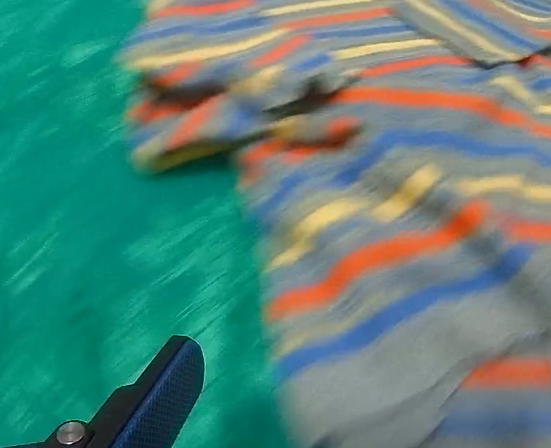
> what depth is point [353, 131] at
0.220 m
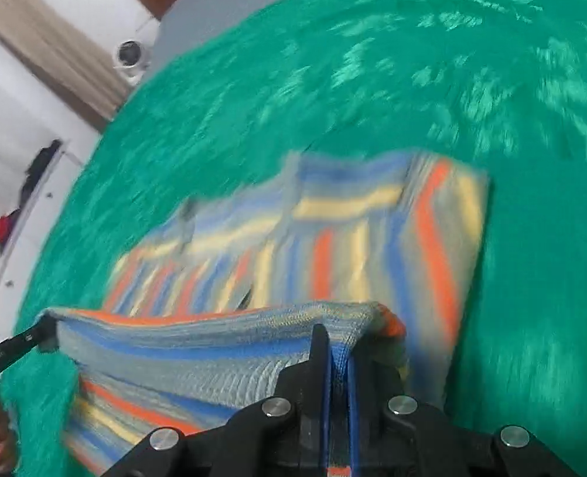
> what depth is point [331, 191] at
0.249 m
